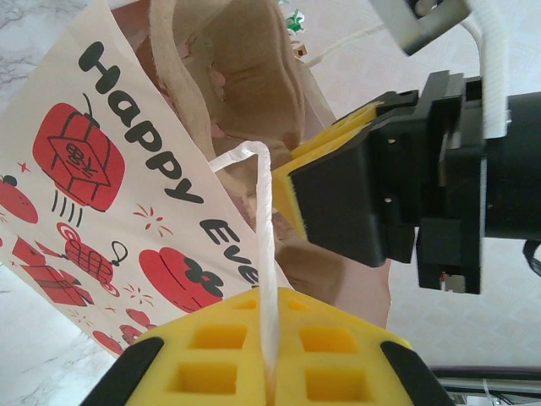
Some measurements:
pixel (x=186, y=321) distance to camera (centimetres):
7.1
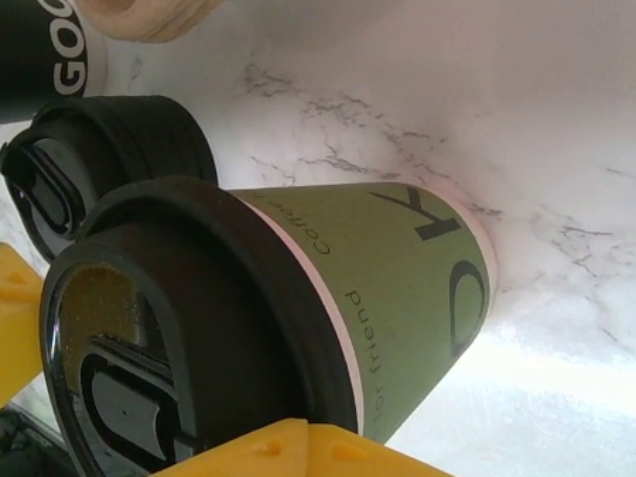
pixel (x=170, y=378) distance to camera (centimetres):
9.6
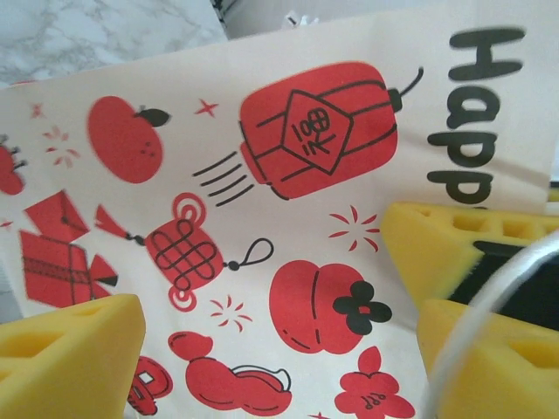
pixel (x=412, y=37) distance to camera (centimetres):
11.0
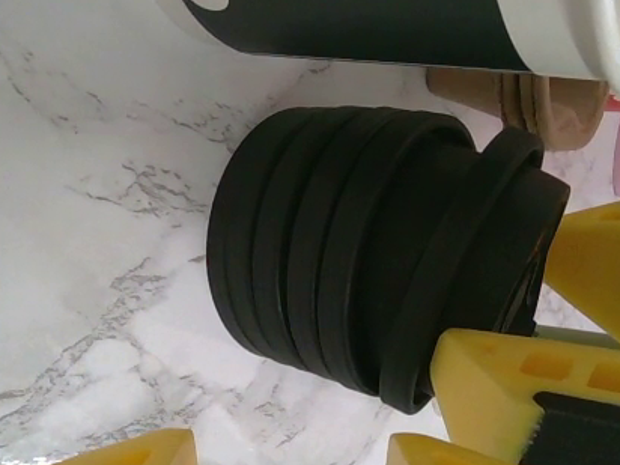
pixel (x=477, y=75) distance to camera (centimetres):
24.4
